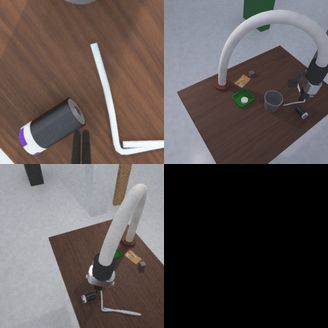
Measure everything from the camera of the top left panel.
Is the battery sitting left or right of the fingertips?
left

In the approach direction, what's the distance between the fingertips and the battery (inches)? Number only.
1.5

